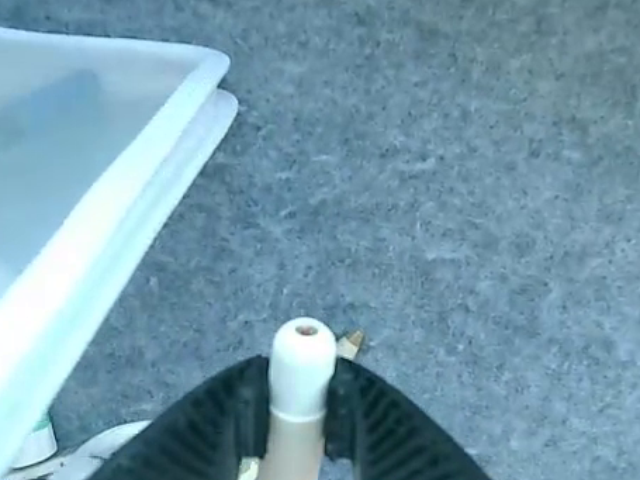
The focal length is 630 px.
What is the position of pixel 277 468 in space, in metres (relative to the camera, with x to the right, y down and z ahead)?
(-0.008, 0.046, 0.126)

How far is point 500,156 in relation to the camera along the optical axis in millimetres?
239

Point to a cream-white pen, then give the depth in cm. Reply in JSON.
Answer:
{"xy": [300, 361], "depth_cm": 11.9}

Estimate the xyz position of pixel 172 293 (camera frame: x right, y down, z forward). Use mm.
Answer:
(-60, 22, 258)

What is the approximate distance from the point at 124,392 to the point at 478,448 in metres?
0.147

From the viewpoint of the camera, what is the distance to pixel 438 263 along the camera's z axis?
245 mm

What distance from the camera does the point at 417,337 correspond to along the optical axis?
0.249 metres

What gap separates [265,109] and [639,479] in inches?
8.11

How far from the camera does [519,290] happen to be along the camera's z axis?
0.243m

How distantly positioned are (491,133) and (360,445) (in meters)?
0.164

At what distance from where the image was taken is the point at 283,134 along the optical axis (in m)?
0.245

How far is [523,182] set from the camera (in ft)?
0.784

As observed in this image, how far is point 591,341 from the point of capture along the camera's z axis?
0.794 ft

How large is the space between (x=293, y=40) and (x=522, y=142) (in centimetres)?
9.5

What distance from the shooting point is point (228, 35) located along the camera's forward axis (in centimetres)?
24.3
